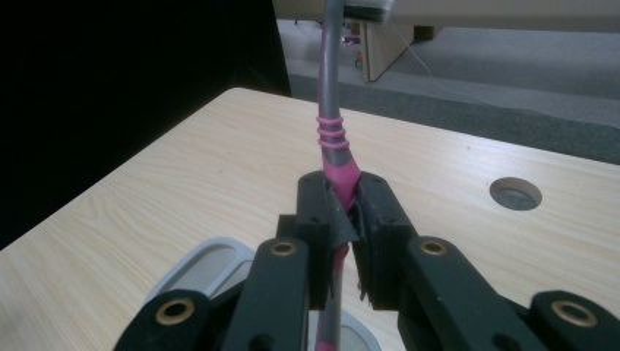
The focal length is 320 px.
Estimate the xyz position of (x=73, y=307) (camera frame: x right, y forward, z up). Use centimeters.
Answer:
(-25.9, 34.6, -14.6)

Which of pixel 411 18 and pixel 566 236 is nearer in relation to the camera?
pixel 566 236

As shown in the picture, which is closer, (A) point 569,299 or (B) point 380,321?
(A) point 569,299

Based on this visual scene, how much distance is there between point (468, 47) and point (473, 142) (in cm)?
178.2

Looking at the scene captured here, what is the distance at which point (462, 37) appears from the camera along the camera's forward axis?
1.978m

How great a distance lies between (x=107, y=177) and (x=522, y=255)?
0.575 m

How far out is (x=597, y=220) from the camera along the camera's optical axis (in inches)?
12.06

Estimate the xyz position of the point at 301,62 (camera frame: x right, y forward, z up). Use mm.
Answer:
(-52, 2232, 795)

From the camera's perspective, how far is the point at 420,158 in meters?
0.410

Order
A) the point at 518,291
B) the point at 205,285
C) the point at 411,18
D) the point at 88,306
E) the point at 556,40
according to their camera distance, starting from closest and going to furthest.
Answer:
the point at 205,285 → the point at 518,291 → the point at 88,306 → the point at 411,18 → the point at 556,40

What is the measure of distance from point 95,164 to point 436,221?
0.930 m

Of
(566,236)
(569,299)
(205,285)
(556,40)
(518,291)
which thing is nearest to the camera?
(569,299)

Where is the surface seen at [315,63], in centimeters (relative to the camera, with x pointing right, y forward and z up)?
(3.9, 216.7, 76.2)

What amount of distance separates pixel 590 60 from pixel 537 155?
1709 millimetres

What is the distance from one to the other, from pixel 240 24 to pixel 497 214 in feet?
3.732

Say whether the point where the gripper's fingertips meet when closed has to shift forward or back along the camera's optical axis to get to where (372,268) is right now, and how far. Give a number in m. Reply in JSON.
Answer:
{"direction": "back", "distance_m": 0.036}

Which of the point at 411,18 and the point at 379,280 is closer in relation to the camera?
the point at 379,280

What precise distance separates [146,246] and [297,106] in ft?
1.069

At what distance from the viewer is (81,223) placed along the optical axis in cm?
44.6

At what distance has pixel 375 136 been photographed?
461 millimetres

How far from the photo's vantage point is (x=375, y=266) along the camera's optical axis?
0.076 meters

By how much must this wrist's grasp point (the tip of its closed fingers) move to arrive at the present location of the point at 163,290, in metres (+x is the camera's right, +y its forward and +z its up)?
(-0.107, 0.100, -0.071)

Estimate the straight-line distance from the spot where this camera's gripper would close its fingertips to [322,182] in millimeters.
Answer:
19

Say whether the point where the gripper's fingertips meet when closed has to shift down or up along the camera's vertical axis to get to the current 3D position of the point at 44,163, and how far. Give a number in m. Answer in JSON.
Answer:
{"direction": "up", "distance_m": 0.037}

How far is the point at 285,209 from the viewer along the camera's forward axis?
1.281 feet

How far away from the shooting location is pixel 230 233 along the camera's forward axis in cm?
38.1

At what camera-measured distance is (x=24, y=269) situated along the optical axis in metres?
0.402
